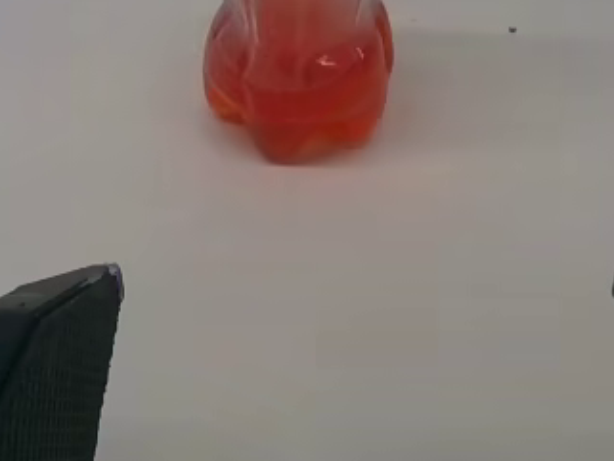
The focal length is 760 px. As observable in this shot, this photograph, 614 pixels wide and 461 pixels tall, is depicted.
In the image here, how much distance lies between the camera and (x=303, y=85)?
211mm

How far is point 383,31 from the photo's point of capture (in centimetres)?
23.0

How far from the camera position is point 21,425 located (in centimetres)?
6.9

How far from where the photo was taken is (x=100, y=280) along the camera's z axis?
95 mm

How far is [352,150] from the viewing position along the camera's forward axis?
0.233 metres

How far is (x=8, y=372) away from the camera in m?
0.069

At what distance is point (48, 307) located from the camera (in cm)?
8.0

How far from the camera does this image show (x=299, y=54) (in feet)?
0.684

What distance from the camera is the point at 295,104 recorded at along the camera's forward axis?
0.213 meters
